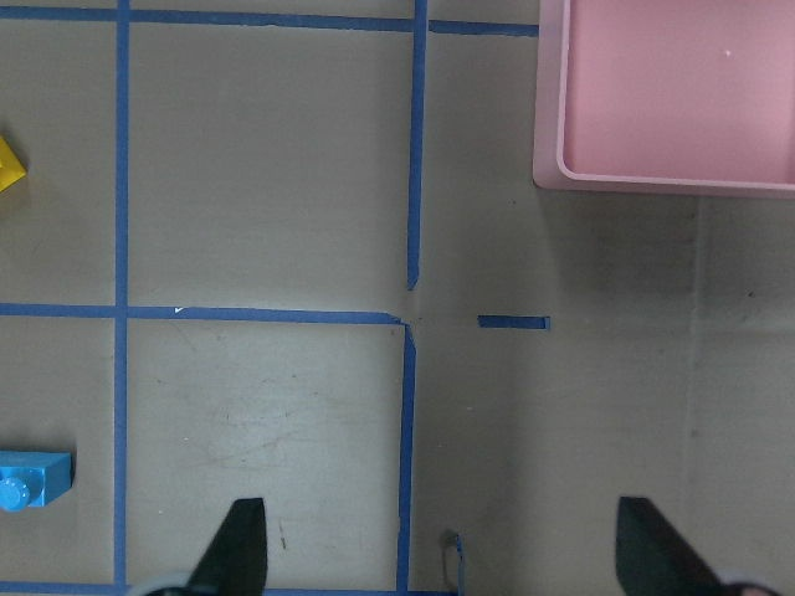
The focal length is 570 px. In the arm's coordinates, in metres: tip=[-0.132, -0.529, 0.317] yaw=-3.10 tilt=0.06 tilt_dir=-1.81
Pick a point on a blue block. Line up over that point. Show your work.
Blue block: at (34, 478)
Going straight down, the gripper lands at: (410, 349)
Offset right in the image ≈ -0.293 m
Offset up in the image ≈ -0.091 m
Image right, in the arm's axes = (cos(yaw), sin(yaw)) = (cos(-3.10), sin(-3.10)) = (-0.999, -0.042)
Image up, in the arm's axes = (-sin(yaw), cos(yaw)) = (0.042, -0.999)
Move = offset right × image right + offset up × image up = -0.293 × (-0.999, -0.042) + (-0.091) × (0.042, -0.999) = (0.289, 0.103) m
Goal = tip + move = (-0.132, -0.529) + (0.289, 0.103) = (0.157, -0.426) m
Distance to move = √(0.289² + 0.103²) = 0.307 m
Lined up already (within 0.02 m)? 0.307 ≥ 0.02, so no
